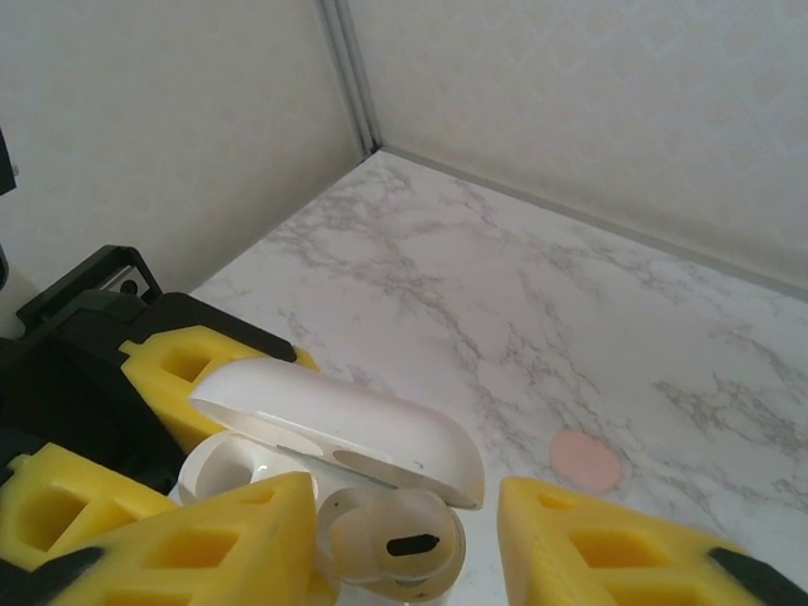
Can you tell me how I should move the hand, sideways, vertically and forward or back, to get to the white earbud at 386,546? A rough figure will do. Answer: Estimate: 0 cm to the left, 0 cm down and 1 cm back.
In this image, is the charging case at 338,428 less than 4.2 cm from the tips of the fingers? (Y/N) Answer: Y
